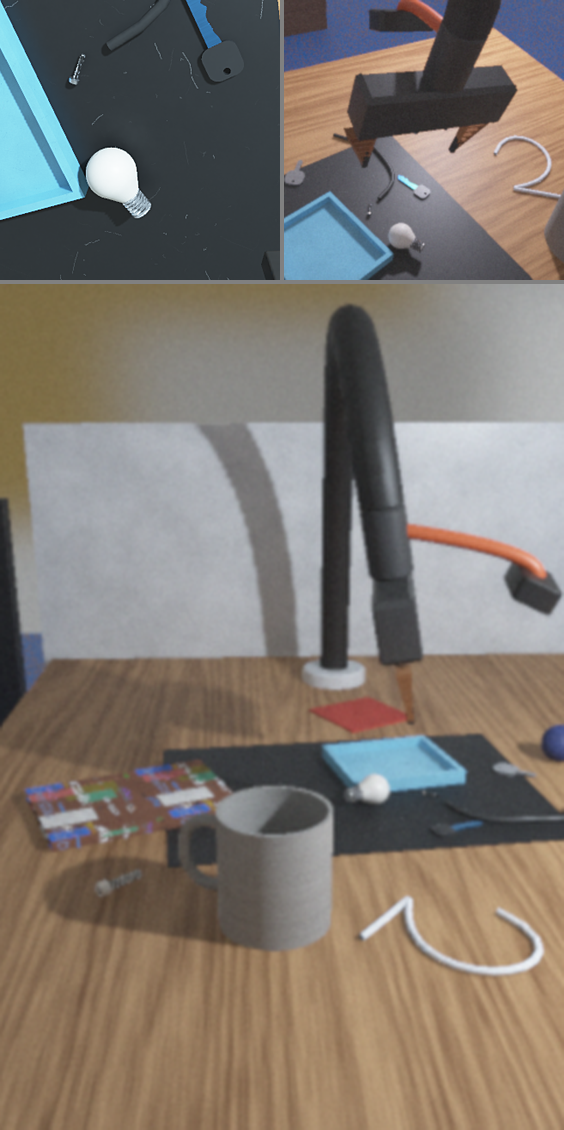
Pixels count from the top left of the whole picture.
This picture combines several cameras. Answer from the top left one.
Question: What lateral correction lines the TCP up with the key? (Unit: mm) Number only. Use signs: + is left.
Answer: -54

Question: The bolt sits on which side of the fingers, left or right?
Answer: left

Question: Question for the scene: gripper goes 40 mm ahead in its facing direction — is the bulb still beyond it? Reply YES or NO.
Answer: YES

